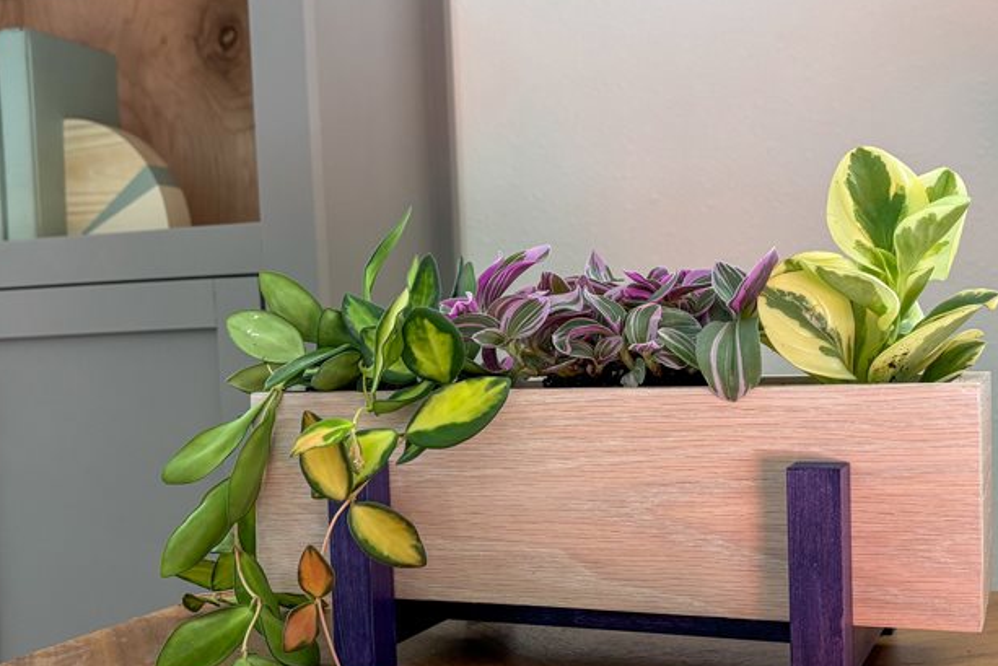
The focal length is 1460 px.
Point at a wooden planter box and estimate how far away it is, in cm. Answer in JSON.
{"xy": [676, 507], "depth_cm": 66.2}
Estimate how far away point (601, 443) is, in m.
0.670
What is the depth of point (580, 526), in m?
0.680
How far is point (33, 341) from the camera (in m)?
1.273
